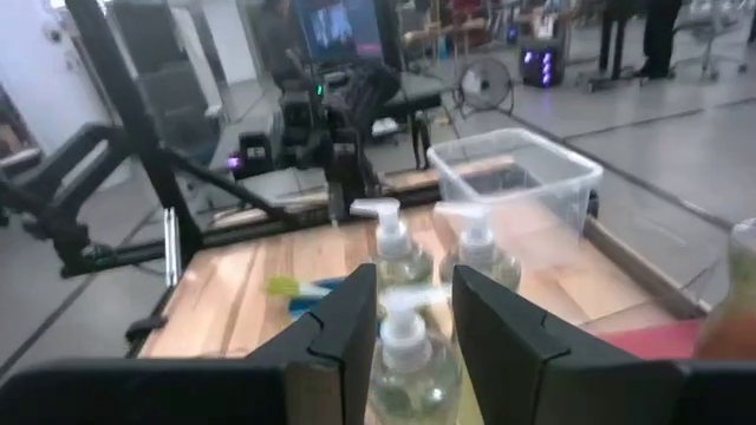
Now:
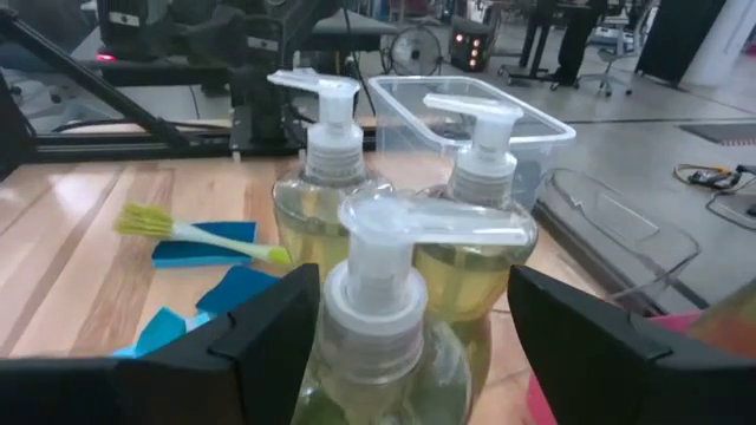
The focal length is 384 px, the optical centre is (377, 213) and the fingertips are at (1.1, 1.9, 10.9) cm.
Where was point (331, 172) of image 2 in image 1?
[393, 253]
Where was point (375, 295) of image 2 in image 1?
[402, 330]
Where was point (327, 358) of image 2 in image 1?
[387, 362]
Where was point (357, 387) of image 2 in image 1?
[401, 375]
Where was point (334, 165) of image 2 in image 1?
[393, 249]
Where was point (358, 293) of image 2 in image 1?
[395, 329]
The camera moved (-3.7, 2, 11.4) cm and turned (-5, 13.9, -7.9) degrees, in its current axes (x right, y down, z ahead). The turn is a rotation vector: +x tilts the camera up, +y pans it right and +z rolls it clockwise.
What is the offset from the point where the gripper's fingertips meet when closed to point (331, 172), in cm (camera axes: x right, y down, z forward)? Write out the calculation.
Same point in image 1: (393, 253)
Lens distortion: small
With the camera's turn undone = (393, 253) rotated by (5, -13.9, 7.9) degrees = (296, 215)
Parallax in y = 215 - 172 = 43 px
Pixels from centre = 215 - 213 = 2 px
Depth = (focal length × move down - pixels from centre × move ahead) / parallax = (384 × 2 - 2 × 11.4) / 43 = (768 - 22.8) / 43 = 745.2 / 43 = 17.3 cm
Right of the camera = (x - centre x) × depth / focal length = (331 - 377) × 17.3 / 384 = -2.1 cm
Down from the camera = (y - centre y) × depth / focal length = (172 - 213) × 17.3 / 384 = -1.8 cm
From the fingertips = (right, down, depth) - fingertips = (-2.1, -1.8, 17.3) - (1.1, 1.9, 10.9) = (-3.2, -3.7, 6.4) cm
Between the fingers? no
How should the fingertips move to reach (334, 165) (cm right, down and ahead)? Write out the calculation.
Same point in image 1: (393, 249)
Lens distortion: small
With the camera's turn undone = (393, 249) rotated by (5, -13.9, 7.9) degrees = (296, 211)
Parallax in y = 211 - 165 = 46 px
Pixels from centre = 211 - 213 = -2 px
Depth = (focal length × move down - pixels from centre × move ahead) / parallax = (384 × 2 - (-2) × 11.4) / 46 = (768 - (-22.8)) / 46 = 790.8 / 46 = 17.2 cm
Right of the camera = (x - centre x) × depth / focal length = (334 - 377) × 17.2 / 384 = -1.9 cm
Down from the camera = (y - centre y) × depth / focal length = (165 - 213) × 17.2 / 384 = -2.1 cm
From the fingertips = (right, down, depth) - fingertips = (-1.9, -2.1, 17.2) - (1.1, 1.9, 10.9) = (-3.0, -4.0, 6.3) cm
Between the fingers? no
